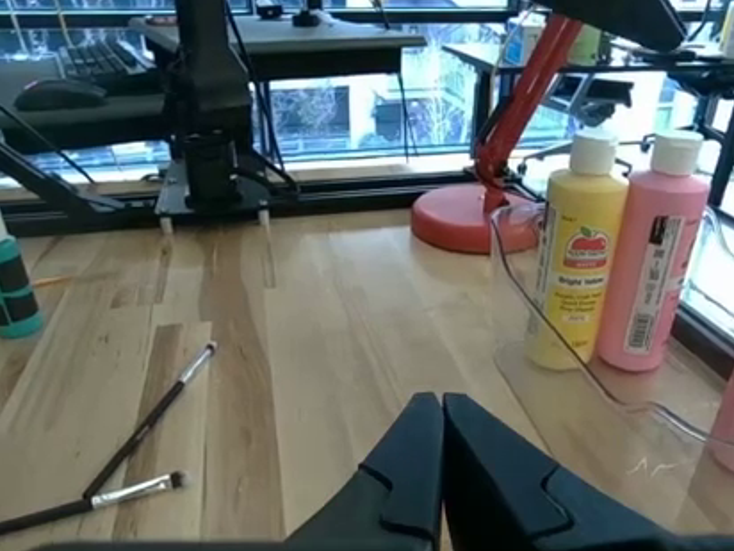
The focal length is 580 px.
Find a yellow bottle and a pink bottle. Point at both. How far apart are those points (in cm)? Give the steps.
Yellow bottle: pixel (585, 188), depth ≈ 35.1 cm
Pink bottle: pixel (668, 195), depth ≈ 35.0 cm
Difference in the image plane ≈ 5.1 cm
Depth difference = 35.1 − 35.0 = 0.1 cm
Straight-line distance = √(difference in the image plane² + depth difference²) = √(5.1² + 0.1²) = 5.1 cm
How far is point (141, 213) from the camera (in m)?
0.645
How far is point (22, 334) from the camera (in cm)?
45.3
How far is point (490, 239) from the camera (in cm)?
59.2
